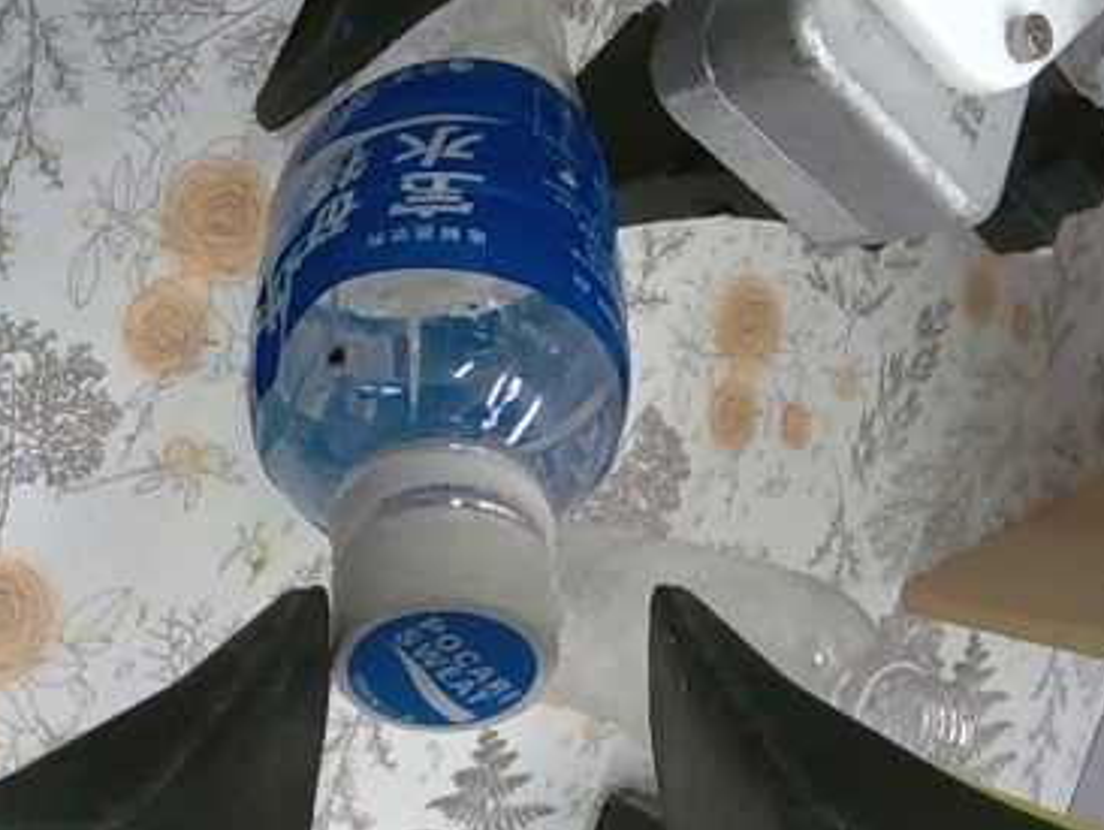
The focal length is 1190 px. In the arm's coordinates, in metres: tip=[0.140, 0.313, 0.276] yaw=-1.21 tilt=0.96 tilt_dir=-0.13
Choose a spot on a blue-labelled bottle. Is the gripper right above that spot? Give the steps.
Blue-labelled bottle: at (441, 360)
Where the gripper would land: (487, 615)
Offset right in the image ≈ 0.008 m (measured parallel to the ground, though from here the point appears left of the landing spot)
Offset up in the image ≈ 0.031 m
Image right, in the arm's axes = (cos(yaw), sin(yaw)) = (cos(-1.21), sin(-1.21)) = (0.353, -0.936)
Image up, in the arm's axes = (-sin(yaw), cos(yaw)) = (0.936, 0.353)
Move = offset right × image right + offset up × image up = 0.008 × (0.353, -0.936) + 0.031 × (0.936, 0.353) = (0.032, 0.003) m
New position = tip + move = (0.140, 0.313) + (0.032, 0.003) = (0.172, 0.316) m
Length of the move = √(0.032² + 0.003²) = 0.032 m
Lined up (within 0.02 m)? 0.032 ≥ 0.02, so no
